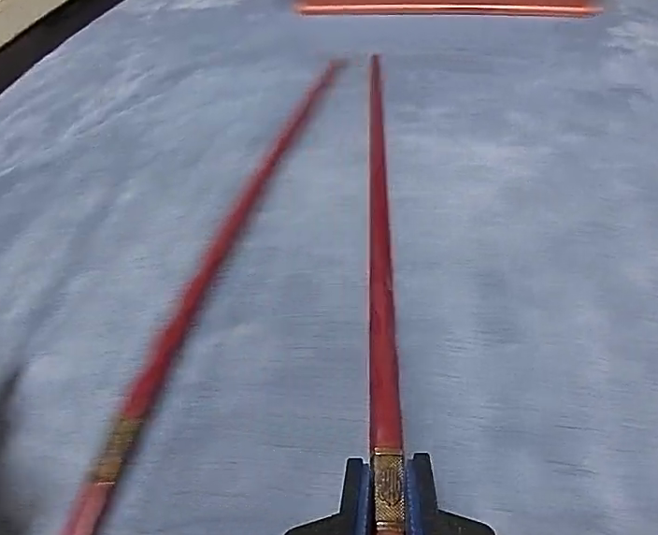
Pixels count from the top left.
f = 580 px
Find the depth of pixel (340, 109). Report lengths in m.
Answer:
0.244m
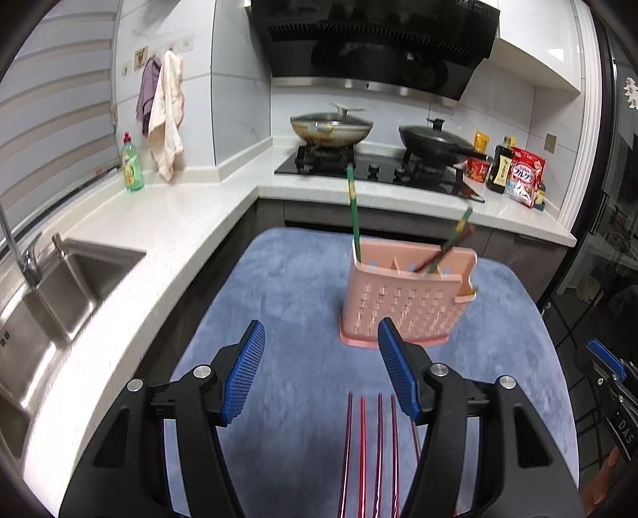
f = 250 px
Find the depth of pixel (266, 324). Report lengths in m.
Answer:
0.369m
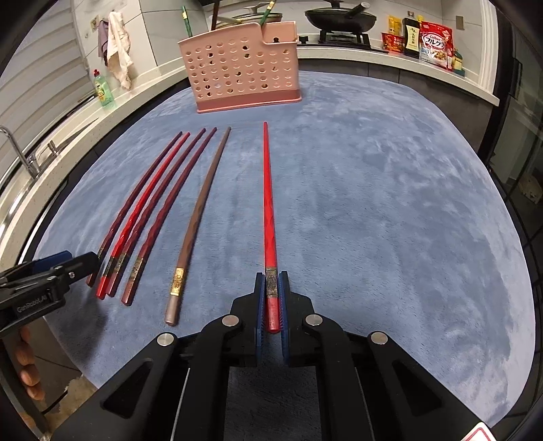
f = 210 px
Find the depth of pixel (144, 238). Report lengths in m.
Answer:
0.160m
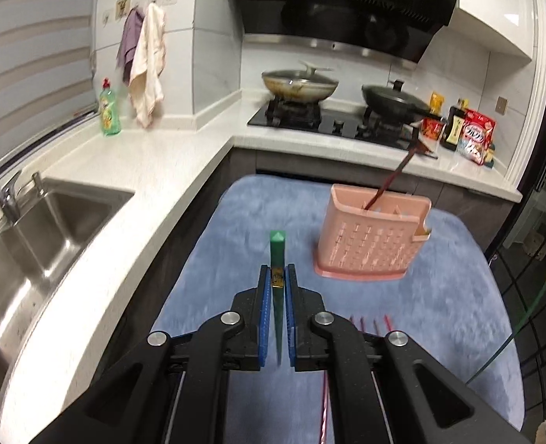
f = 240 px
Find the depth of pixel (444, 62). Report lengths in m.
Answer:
0.847m
